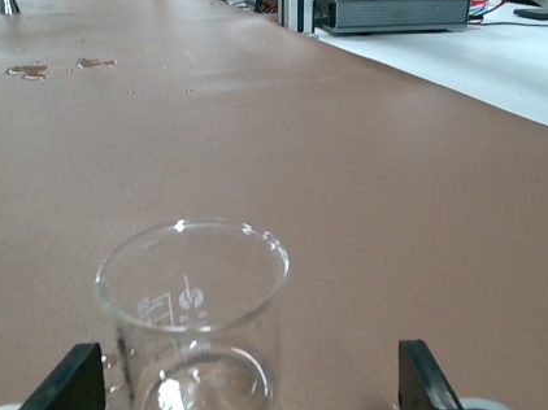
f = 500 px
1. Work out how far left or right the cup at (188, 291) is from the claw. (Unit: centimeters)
About 3 cm left, I think.
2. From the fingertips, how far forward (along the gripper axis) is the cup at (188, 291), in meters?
About 0.05 m along the axis.
